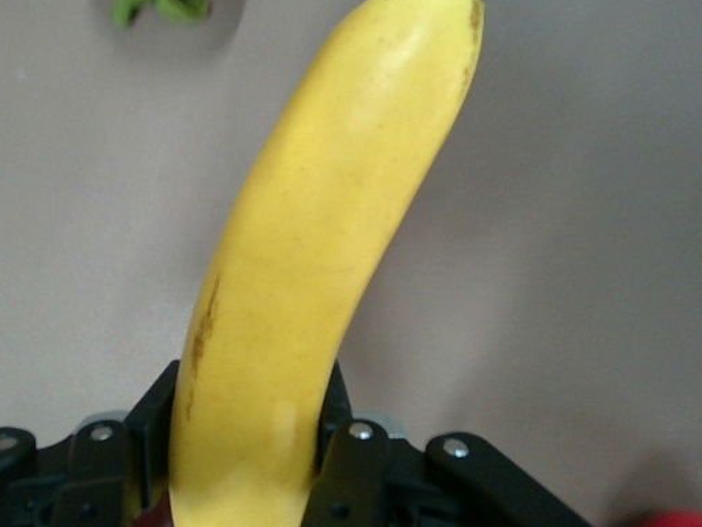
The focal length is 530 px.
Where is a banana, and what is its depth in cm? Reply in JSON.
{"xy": [338, 171], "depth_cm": 11.4}
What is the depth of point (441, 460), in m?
0.105
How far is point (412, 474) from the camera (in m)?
0.109
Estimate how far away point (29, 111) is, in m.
0.230
